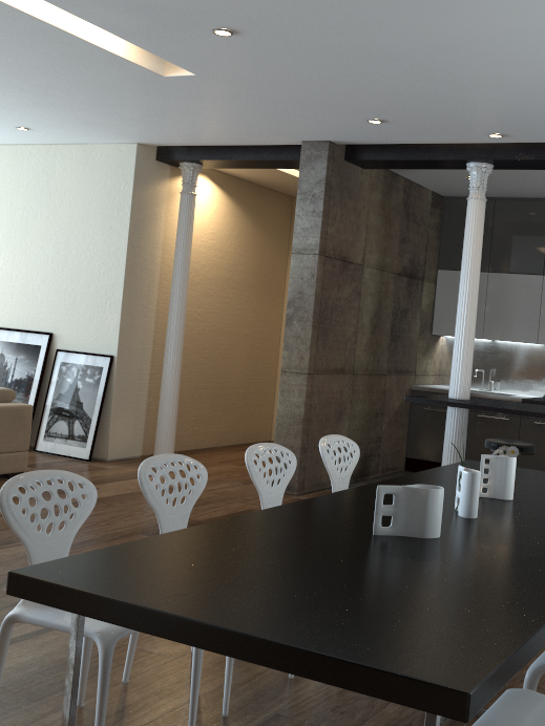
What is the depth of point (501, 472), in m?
4.04
